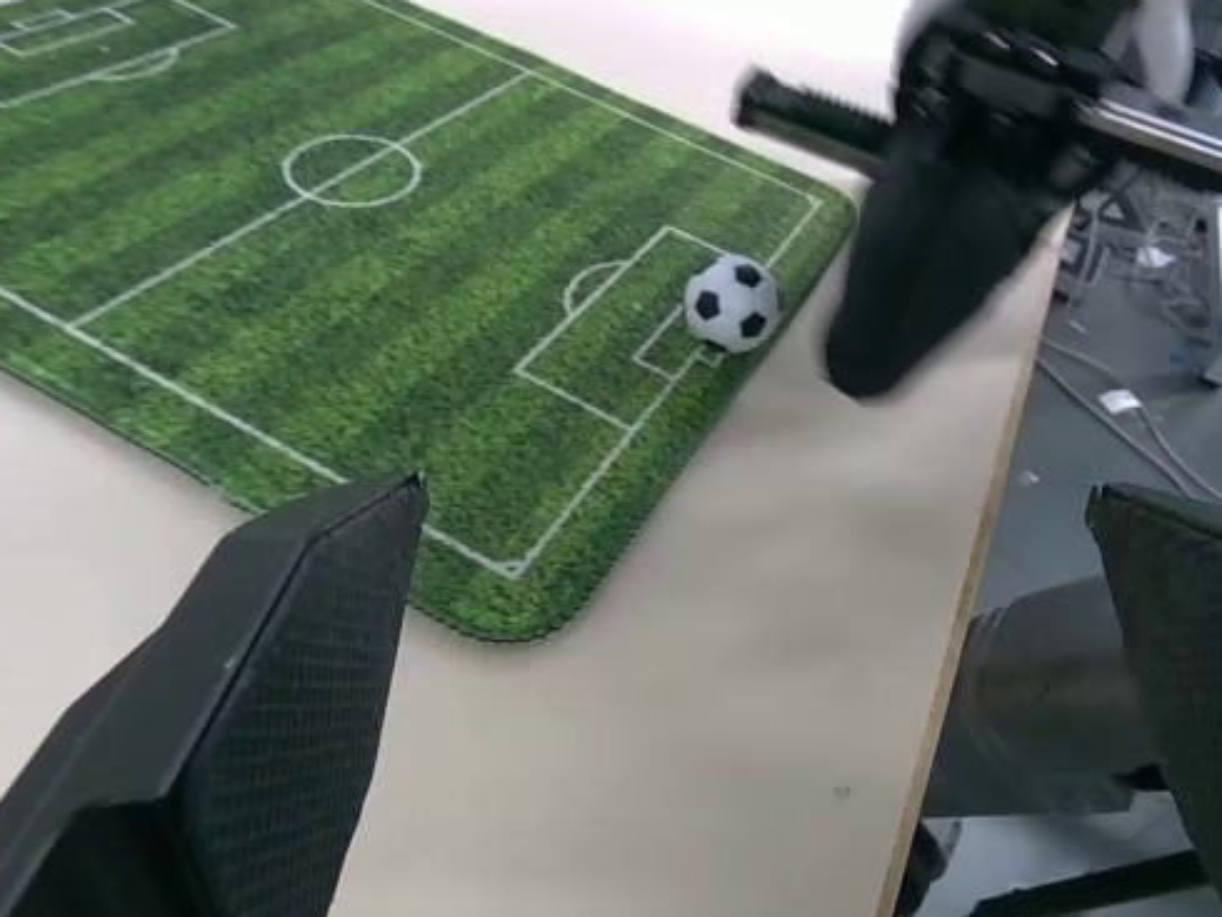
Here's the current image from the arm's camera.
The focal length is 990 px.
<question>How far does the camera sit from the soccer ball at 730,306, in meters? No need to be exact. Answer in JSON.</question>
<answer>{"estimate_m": 0.22}</answer>
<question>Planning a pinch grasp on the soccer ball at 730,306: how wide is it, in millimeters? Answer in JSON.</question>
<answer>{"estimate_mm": 22}</answer>
